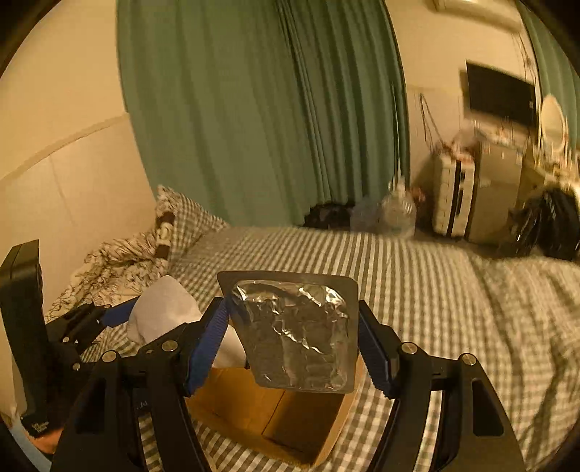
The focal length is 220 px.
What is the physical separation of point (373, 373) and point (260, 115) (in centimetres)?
150.9

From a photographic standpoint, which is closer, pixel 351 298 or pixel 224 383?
pixel 351 298

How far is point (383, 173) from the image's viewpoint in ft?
6.145

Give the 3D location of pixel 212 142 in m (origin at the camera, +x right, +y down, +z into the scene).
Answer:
(-0.383, -0.503, 1.001)

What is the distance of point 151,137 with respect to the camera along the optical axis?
688 millimetres

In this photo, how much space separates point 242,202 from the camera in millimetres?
1260

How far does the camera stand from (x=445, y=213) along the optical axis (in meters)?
1.341

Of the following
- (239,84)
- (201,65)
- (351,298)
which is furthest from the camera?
(239,84)

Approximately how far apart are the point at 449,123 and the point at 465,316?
5.845 ft

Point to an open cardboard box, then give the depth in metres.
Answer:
[275,410], 0.248 metres

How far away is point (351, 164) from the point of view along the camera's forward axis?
1.955 m

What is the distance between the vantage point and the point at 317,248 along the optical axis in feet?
1.742

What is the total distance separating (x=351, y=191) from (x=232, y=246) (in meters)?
1.751

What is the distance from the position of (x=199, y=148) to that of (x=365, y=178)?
155.0 centimetres

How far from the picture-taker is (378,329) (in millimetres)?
85

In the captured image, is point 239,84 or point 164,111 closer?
point 164,111

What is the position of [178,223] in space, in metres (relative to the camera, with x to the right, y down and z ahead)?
(-0.309, -0.054, 0.569)

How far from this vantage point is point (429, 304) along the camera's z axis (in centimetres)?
32.9

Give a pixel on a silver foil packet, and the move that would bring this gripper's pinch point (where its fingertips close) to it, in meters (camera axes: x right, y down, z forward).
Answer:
[293, 334], offset (0.001, 0.009, -0.023)
